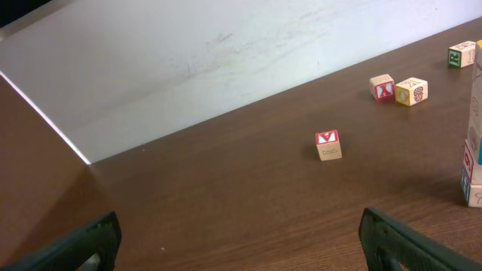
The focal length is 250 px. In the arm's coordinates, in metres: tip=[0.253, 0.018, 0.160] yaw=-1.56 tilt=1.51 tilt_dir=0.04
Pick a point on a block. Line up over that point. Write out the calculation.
Block: at (328, 146)
Spot straight below the gripper: below the picture
Error right in the picture ≈ 0.072 m
Error up in the picture ≈ 0.220 m
Picture right, in the arm's axes = (cos(yaw), sin(yaw)) = (cos(-1.56), sin(-1.56)) = (0.011, -1.000)
Picture up, in the arm's axes = (-sin(yaw), cos(yaw)) = (1.000, 0.011)
Move = error right × picture right + error up × picture up = 0.072 × (0.011, -1.000) + 0.220 × (1.000, 0.011) = (0.221, -0.070) m
Goal = tip + move = (0.253, 0.018) + (0.221, -0.070) = (0.474, -0.052) m
Length of the move = √(0.221² + (-0.070)²) = 0.232 m
Lined up before the move (within 0.02 m)? 0.232 ≥ 0.02, so no
